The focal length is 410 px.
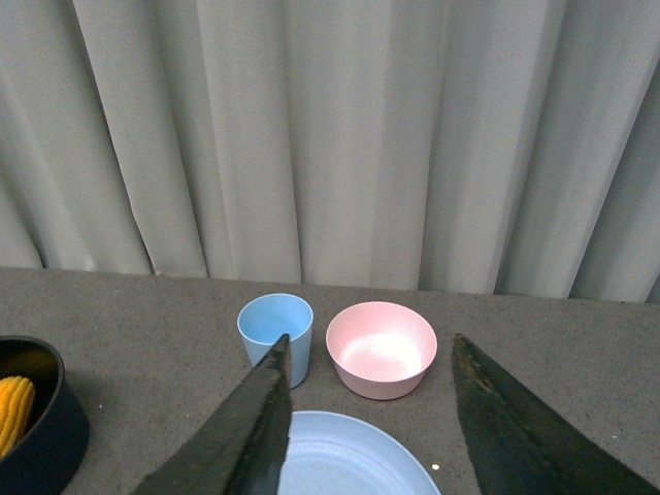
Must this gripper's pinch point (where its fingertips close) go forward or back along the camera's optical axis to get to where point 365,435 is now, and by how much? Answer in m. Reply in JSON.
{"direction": "forward", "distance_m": 0.269}

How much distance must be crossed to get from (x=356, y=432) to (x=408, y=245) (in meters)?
0.27

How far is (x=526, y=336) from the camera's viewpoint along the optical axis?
0.51m

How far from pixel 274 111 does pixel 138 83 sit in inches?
6.06

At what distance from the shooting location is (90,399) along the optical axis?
442mm

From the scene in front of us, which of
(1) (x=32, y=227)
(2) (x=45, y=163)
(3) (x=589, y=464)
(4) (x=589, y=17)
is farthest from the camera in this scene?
(1) (x=32, y=227)

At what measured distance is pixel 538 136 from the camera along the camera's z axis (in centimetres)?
50.4

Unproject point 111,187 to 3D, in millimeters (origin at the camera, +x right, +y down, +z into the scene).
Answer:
(-296, -88, 552)

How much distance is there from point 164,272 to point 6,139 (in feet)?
0.88

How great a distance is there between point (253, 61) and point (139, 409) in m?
0.39

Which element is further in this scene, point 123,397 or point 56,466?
point 123,397

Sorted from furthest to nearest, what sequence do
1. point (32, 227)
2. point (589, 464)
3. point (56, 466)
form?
point (32, 227)
point (56, 466)
point (589, 464)

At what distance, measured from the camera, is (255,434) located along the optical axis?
0.07 metres

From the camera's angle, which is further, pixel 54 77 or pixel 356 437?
pixel 54 77

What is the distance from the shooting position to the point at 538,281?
0.59 meters

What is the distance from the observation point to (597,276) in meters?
0.58

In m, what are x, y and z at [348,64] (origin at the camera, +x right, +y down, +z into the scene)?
(0.019, -0.201, 0.437)

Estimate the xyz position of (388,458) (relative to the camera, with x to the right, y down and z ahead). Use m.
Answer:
(0.050, 0.179, 0.355)

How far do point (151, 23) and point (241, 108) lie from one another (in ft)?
0.42

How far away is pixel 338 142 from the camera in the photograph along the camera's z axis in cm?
48.8

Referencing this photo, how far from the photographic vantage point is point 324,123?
483mm

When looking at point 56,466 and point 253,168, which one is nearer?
point 56,466

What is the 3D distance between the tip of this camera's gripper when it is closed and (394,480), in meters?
0.30

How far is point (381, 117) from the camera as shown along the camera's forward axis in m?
0.45

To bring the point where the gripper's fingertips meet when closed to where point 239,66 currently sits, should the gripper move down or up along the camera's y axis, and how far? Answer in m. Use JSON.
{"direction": "up", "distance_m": 0.220}

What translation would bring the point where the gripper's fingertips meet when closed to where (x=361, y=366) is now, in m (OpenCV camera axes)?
(0.028, 0.109, 0.372)

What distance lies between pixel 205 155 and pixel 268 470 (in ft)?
1.64
